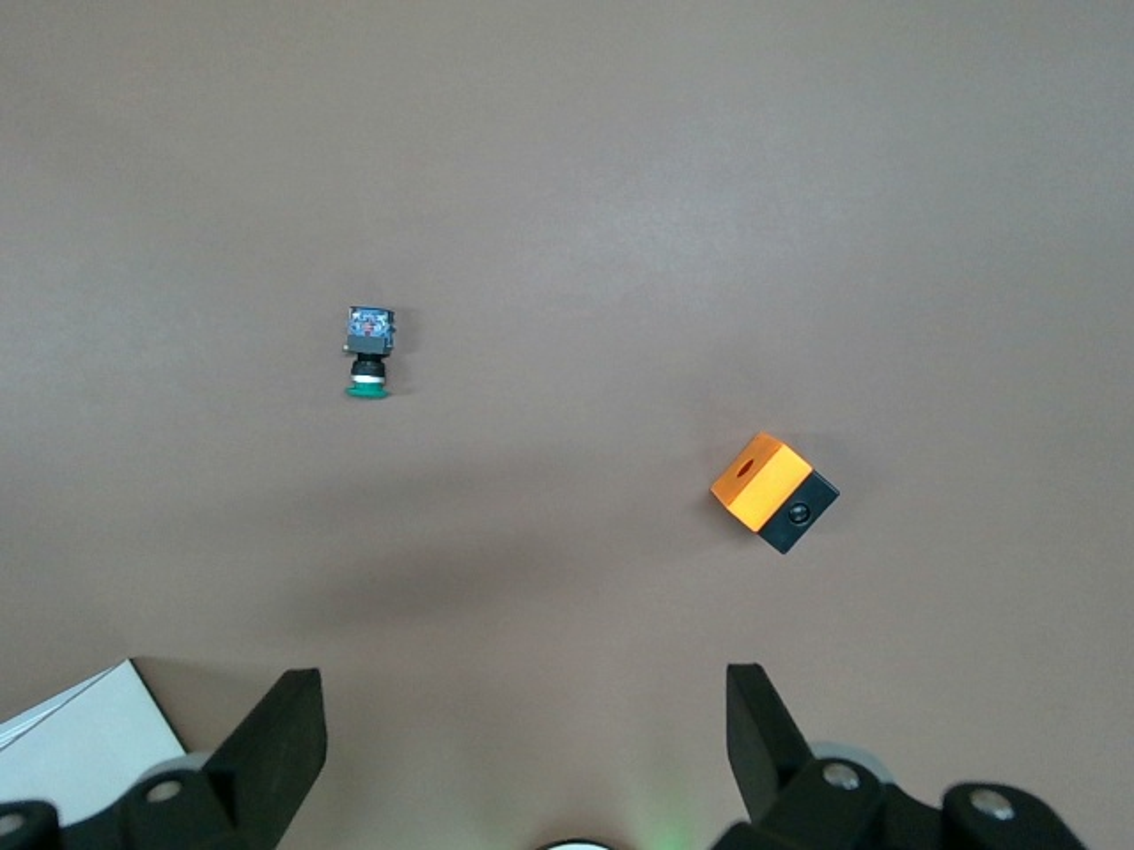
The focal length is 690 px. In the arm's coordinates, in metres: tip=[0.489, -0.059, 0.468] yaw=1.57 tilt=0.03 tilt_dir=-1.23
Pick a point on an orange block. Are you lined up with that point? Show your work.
Orange block: at (766, 473)
Going straight down, the gripper lands at: (570, 426)
Gap right in the picture ≈ 0.163 m
Gap up in the picture ≈ -0.032 m
Picture right, in the arm's axes = (cos(yaw), sin(yaw)) = (cos(1.57), sin(1.57)) = (0.001, 1.000)
Picture up, in the arm's axes = (-sin(yaw), cos(yaw)) = (-1.000, 0.001)
Move = gap right × picture right + gap up × picture up = 0.163 × (0.001, 1.000) + (-0.032) × (-1.000, 0.001) = (0.032, 0.163) m
Target = tip + move = (0.489, -0.059) + (0.032, 0.163) = (0.521, 0.104) m
Distance to move = √(0.032² + 0.163²) = 0.166 m
Lined up (within 0.02 m)? 0.166 ≥ 0.02, so no
